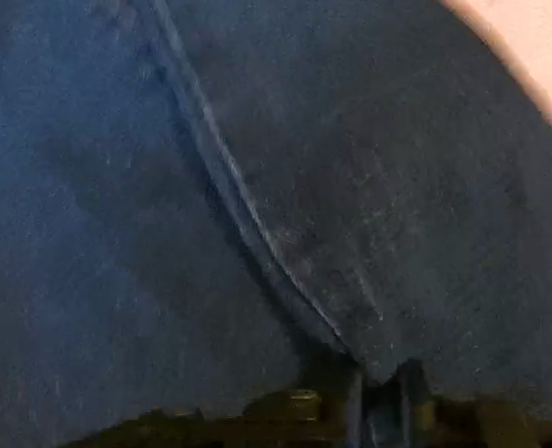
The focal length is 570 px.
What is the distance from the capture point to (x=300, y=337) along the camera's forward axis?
0.169 meters

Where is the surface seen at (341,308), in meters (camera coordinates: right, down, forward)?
(0.019, 0.025, 0.168)

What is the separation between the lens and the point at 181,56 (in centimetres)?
18.7

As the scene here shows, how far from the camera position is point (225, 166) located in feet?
0.589

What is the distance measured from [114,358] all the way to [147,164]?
0.198 ft

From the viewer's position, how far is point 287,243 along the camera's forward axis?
0.564ft

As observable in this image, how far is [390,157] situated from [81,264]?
0.110 meters

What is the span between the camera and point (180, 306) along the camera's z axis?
0.539 ft

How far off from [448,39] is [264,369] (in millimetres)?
162

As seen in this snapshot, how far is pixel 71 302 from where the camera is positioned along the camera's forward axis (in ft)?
0.515

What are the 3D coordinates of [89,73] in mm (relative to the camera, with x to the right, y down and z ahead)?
(-65, -50, 182)

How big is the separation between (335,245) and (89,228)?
0.076 meters

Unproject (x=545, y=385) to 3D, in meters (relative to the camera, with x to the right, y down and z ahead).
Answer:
(0.093, 0.057, 0.177)

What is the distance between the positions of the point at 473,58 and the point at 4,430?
0.749ft

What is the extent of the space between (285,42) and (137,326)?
113 mm

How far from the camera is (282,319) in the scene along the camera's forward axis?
0.170 meters

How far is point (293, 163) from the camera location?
184 mm

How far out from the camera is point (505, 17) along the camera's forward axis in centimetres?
25.5
